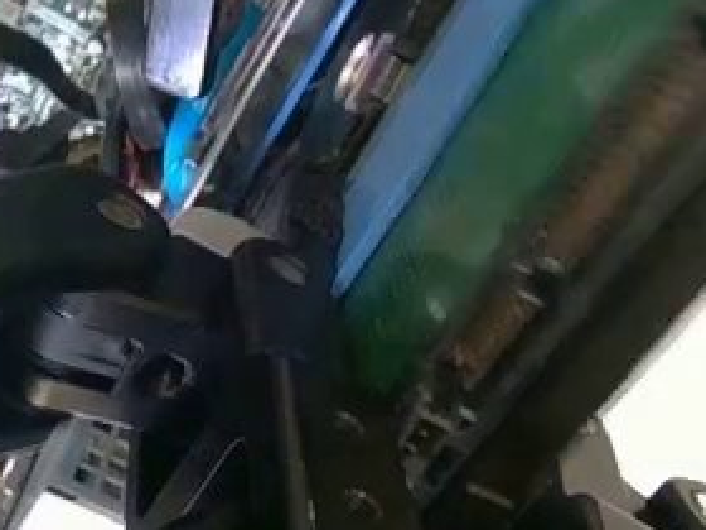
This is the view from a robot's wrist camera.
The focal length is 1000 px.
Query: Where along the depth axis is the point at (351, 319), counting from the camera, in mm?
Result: around 124 millimetres
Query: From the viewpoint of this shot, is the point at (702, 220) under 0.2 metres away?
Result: yep
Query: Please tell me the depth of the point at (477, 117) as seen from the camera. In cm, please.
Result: around 11.7 centimetres
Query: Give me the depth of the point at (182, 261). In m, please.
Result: around 0.111 metres
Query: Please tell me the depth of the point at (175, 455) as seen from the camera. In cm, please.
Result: around 10.7 centimetres
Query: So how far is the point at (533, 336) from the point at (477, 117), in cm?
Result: around 3.0 centimetres
